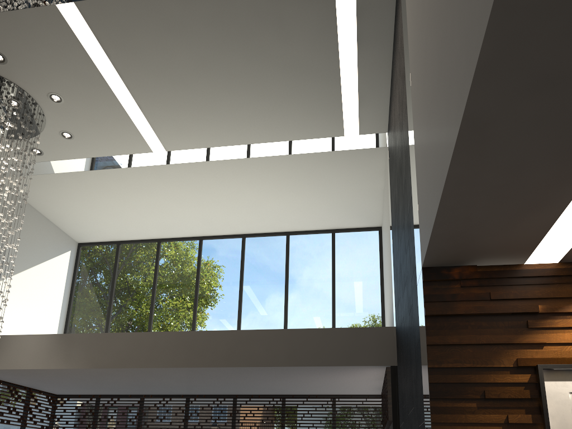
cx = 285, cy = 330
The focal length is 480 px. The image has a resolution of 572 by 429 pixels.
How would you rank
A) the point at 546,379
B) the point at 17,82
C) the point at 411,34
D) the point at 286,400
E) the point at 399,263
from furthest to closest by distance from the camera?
the point at 286,400
the point at 17,82
the point at 399,263
the point at 411,34
the point at 546,379

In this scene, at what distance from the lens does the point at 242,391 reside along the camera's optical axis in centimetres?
810

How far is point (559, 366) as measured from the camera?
8.97 feet

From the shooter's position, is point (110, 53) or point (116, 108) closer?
point (110, 53)

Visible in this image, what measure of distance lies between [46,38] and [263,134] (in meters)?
2.71

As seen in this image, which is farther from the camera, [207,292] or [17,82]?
[207,292]

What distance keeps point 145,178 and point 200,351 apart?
319cm

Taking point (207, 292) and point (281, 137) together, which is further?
point (207, 292)

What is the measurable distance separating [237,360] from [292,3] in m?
3.96

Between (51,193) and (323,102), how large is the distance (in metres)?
4.95

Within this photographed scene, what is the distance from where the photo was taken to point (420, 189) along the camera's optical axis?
3059mm

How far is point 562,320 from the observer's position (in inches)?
112

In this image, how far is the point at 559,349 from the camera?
9.25 feet

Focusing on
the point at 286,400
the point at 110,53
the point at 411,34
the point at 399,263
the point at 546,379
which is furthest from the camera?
the point at 286,400

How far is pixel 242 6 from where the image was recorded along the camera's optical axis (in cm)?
478

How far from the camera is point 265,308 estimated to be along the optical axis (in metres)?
8.87

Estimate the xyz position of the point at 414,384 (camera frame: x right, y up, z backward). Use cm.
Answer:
(99, -42, -373)

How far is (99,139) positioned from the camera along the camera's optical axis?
6.76 m

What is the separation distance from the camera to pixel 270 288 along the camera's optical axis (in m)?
8.97

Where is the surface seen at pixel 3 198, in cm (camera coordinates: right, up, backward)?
(-461, 215, -785)

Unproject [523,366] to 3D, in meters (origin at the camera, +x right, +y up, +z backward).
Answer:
(1.38, -0.21, -2.80)

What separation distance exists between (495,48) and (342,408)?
7.00 m

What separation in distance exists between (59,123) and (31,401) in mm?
4567
